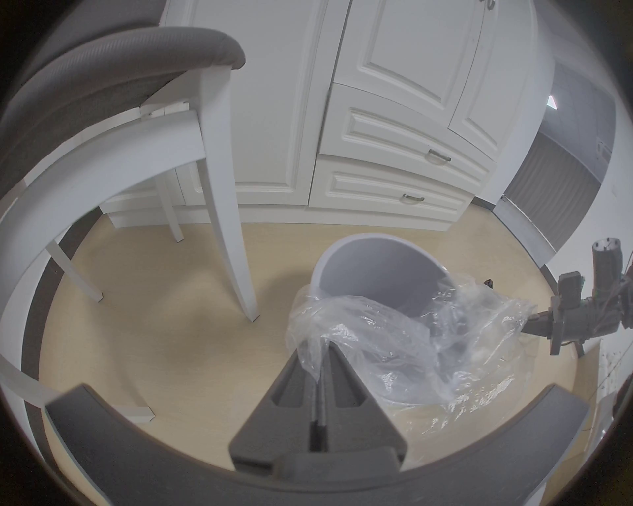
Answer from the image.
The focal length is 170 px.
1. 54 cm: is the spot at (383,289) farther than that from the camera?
Nope.
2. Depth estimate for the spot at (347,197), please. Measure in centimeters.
55.3
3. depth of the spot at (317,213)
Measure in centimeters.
59.7
